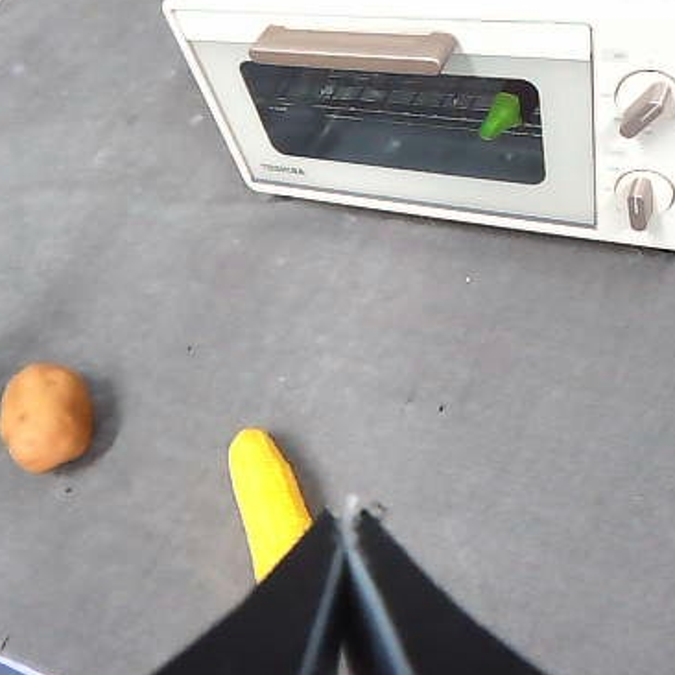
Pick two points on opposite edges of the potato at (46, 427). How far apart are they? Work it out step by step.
Real size ≈ 8.0 cm
Endpoints: (46, 364), (46, 471)
Size in pixels = 471 - 364 = 107 px
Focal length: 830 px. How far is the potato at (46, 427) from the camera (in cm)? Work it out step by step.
Distance = focal length * real size / size in pixels = 830 * 8.0 / 107 = 62.1 cm
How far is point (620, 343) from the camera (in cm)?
56.6
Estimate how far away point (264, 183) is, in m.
0.706
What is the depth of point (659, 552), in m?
0.481
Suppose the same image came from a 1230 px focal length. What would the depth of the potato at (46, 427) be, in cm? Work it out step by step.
Distance = focal length * real size / size in pixels = 1230 * 8.0 / 107 = 92.0 cm
